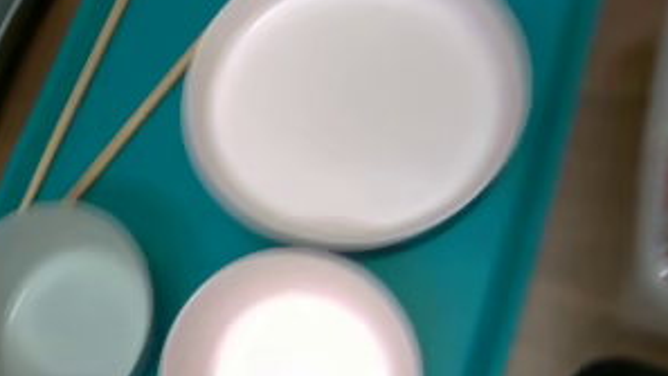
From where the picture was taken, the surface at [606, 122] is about 418 millimetres away.
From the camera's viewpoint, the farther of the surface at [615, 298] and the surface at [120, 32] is the surface at [120, 32].
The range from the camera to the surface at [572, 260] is 393 millimetres.
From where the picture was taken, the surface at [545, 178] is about 395 millimetres away.
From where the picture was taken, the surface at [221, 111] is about 429 millimetres away.
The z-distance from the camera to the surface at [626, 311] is 382 millimetres.
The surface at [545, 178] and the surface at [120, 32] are 275 millimetres apart.
